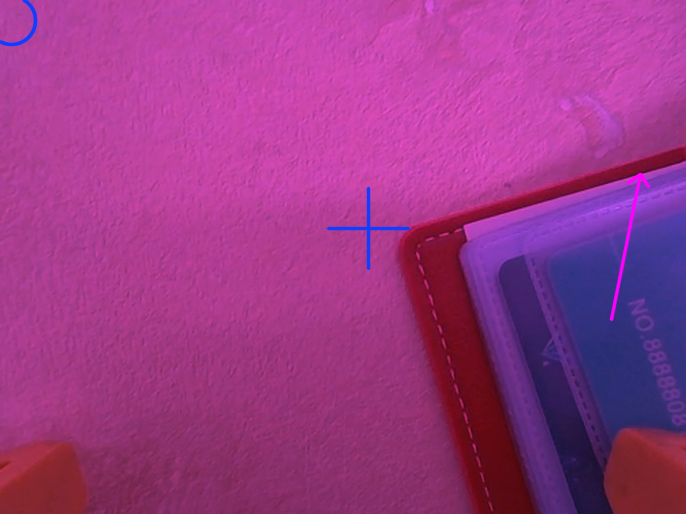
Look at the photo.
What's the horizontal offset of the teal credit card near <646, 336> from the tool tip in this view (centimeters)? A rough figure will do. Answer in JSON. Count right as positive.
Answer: {"right_cm": 5}
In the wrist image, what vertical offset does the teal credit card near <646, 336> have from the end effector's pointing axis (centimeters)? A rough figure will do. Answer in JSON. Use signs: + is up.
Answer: {"up_cm": 2}
